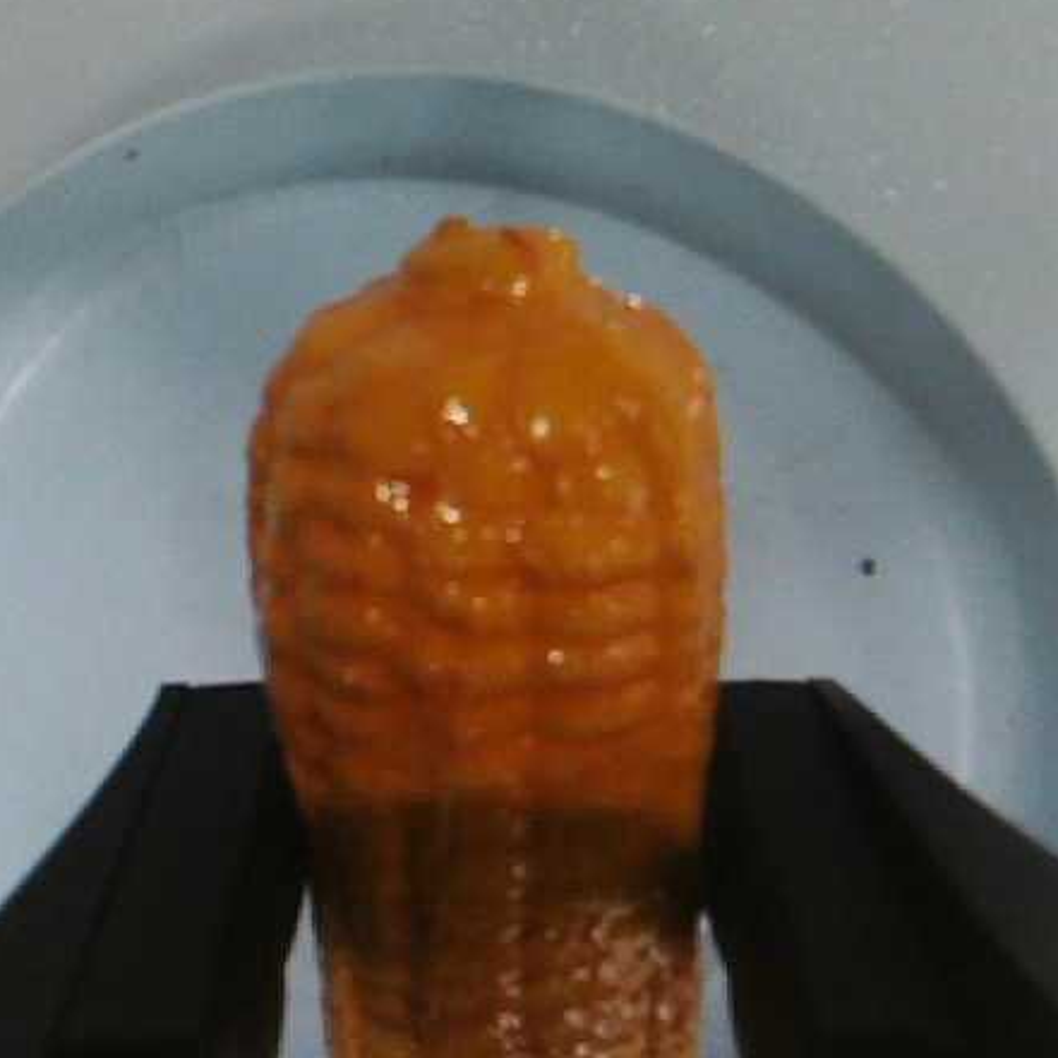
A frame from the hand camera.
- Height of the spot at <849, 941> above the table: 9.5 centimetres
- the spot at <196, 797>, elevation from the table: 8.8 centimetres
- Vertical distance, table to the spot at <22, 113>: 0.0 centimetres
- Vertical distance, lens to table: 17.3 centimetres
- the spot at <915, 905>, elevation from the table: 9.2 centimetres
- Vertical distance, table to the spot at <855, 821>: 8.3 centimetres
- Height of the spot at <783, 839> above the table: 8.5 centimetres
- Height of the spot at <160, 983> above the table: 10.6 centimetres
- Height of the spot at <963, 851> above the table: 9.2 centimetres
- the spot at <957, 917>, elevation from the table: 9.7 centimetres
